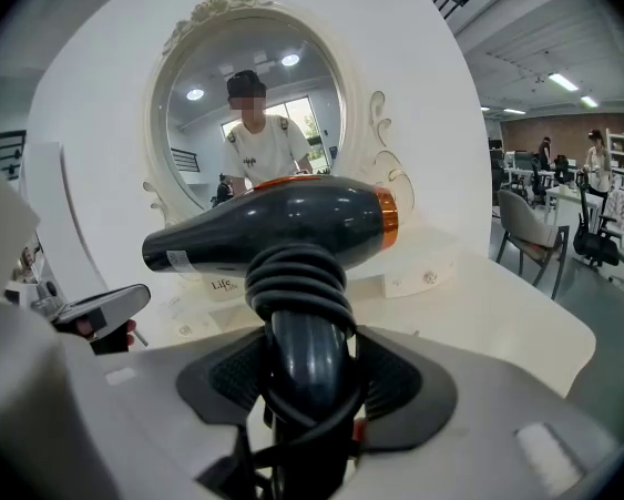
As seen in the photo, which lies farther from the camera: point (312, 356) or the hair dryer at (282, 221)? The hair dryer at (282, 221) lies farther out.
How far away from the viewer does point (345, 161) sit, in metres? About 0.316 metres from the camera.
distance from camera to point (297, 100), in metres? It's 3.496 metres away.
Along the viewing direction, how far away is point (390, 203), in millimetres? I'd say 118 millimetres.
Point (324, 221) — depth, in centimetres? Roughly 11.1 centimetres.
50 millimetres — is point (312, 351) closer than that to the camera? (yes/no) no
